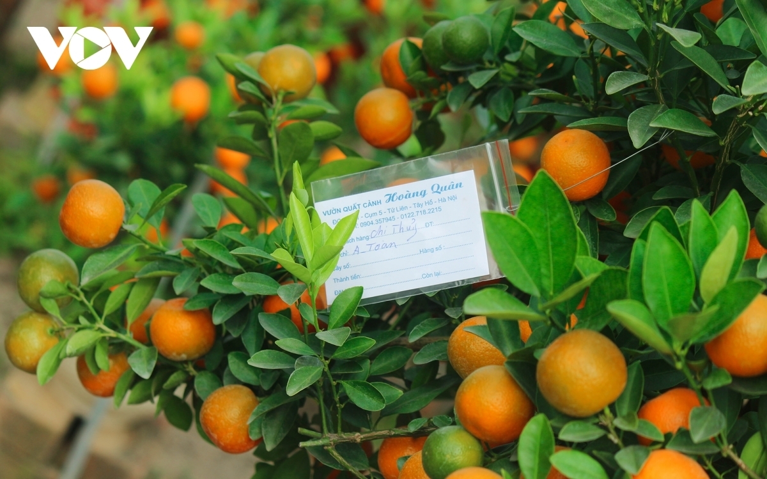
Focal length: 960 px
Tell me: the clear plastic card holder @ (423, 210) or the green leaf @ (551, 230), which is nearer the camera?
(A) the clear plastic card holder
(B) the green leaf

B

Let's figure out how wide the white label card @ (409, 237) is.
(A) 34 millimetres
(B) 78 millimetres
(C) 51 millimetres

B

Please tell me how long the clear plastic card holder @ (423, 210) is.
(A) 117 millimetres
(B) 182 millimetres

A

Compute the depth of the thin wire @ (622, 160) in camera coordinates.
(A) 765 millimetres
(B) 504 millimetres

B

